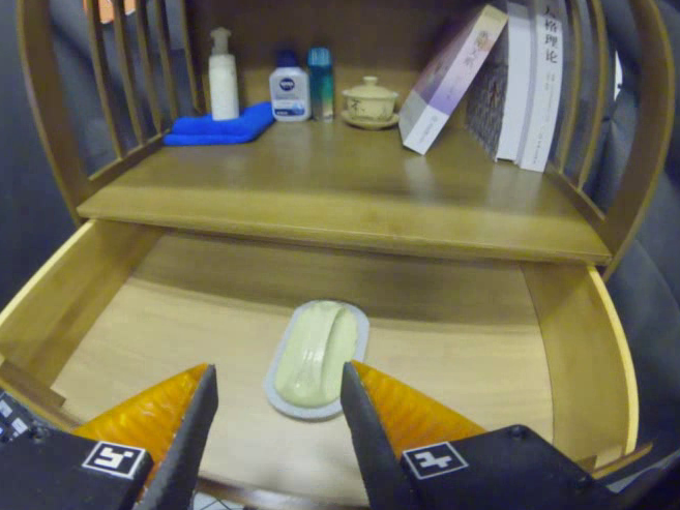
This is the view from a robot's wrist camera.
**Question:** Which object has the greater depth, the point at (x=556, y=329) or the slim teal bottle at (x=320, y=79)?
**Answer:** The slim teal bottle at (x=320, y=79) lies farther out.

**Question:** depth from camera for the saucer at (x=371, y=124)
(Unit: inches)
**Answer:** It's about 17.5 inches away.

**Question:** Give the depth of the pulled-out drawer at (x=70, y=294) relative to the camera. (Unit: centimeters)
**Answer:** The depth is 25.5 centimeters.

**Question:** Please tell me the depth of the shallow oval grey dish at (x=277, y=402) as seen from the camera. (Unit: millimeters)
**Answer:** Roughly 248 millimeters from the viewpoint.

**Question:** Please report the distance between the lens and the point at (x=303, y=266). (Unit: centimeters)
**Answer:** Its depth is about 38.2 centimeters.

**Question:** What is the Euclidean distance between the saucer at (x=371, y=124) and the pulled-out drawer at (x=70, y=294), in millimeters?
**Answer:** approx 456 millimeters

